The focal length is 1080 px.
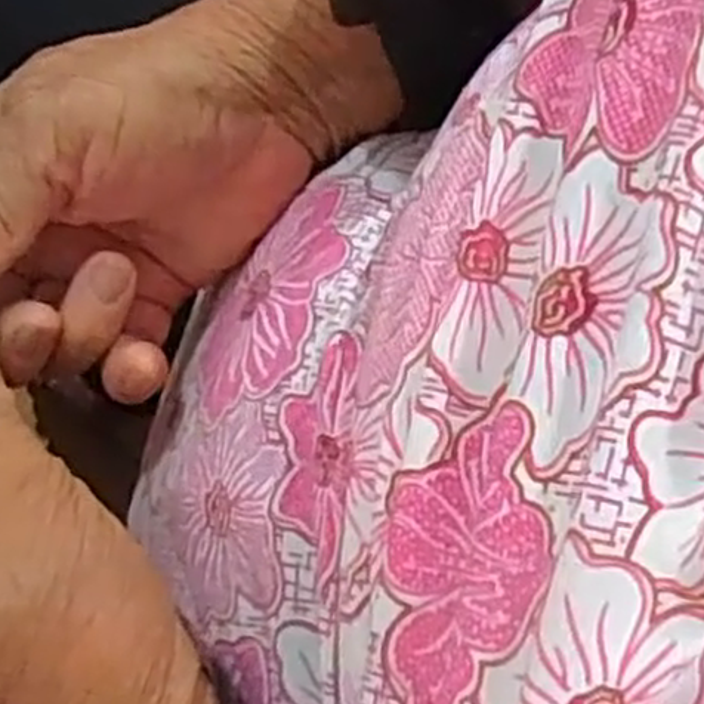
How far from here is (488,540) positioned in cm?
17.9

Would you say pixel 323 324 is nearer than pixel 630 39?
No

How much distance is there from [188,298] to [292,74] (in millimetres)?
76

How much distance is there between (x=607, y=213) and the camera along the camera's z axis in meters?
0.18

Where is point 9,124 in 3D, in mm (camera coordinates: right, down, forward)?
(-85, -56, 262)

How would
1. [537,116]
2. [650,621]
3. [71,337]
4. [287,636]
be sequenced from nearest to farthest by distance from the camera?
1. [650,621]
2. [537,116]
3. [287,636]
4. [71,337]

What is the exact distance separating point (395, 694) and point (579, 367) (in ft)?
0.23

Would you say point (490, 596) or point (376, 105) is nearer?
point (490, 596)

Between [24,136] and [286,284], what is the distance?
7.5cm

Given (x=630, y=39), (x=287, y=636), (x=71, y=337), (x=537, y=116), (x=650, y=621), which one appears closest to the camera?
(x=650, y=621)

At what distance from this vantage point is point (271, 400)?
0.27 meters

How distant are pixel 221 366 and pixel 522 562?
13.3 cm

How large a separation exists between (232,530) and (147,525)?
2.14 inches

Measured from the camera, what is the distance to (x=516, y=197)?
21.1cm

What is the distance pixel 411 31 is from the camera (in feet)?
0.87

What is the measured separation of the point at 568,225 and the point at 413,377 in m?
0.04

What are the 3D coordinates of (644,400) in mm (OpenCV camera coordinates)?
(44, 7, 166)

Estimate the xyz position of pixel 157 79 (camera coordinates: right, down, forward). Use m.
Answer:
(-0.048, -0.068, 0.266)

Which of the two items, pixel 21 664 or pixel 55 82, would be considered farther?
pixel 55 82

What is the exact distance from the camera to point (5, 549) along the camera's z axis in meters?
0.24

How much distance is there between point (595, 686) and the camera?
161mm

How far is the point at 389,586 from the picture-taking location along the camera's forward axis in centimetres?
20.4

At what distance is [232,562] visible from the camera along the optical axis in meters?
0.27
